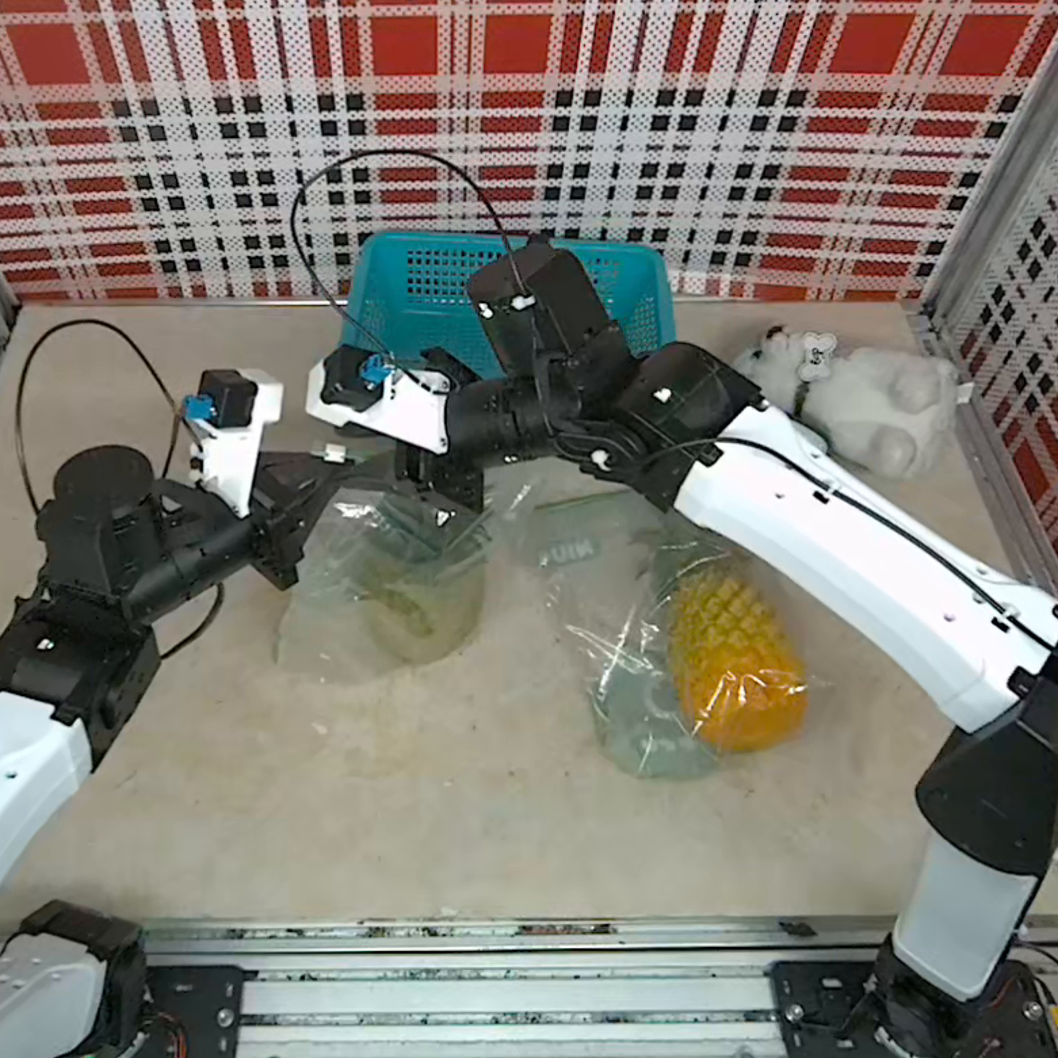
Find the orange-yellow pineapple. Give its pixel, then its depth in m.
(741, 660), 0.826 m
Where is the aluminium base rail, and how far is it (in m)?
(514, 1053), 0.741 m
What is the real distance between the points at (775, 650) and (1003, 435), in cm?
53.2
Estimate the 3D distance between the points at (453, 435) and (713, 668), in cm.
36.5
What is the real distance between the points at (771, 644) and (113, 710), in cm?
54.1
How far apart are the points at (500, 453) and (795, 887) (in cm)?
49.6
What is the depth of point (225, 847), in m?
0.837
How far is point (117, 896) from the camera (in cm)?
81.0
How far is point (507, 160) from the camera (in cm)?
113.7
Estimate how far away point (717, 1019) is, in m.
0.760
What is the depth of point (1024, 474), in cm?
112.7
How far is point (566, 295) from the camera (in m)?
0.553
